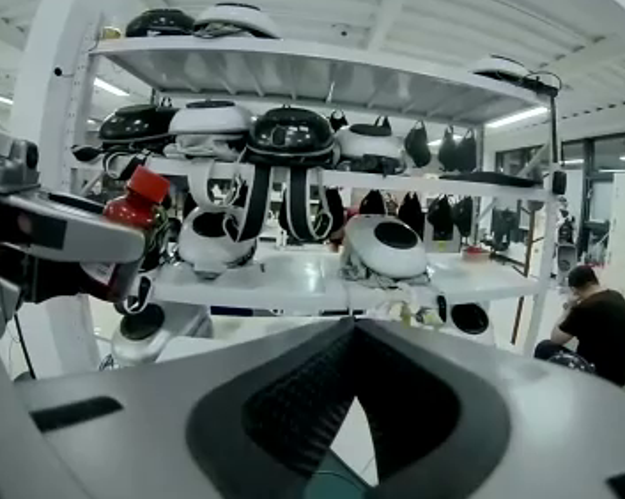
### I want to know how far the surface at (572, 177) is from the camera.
336.2 centimeters

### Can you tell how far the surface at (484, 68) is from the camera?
85.1 centimeters

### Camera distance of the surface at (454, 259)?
140.7 centimeters

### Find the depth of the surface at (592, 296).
108.1 centimeters

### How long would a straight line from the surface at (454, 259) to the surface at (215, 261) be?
122.4 centimeters

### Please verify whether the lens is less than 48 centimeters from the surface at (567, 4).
nope

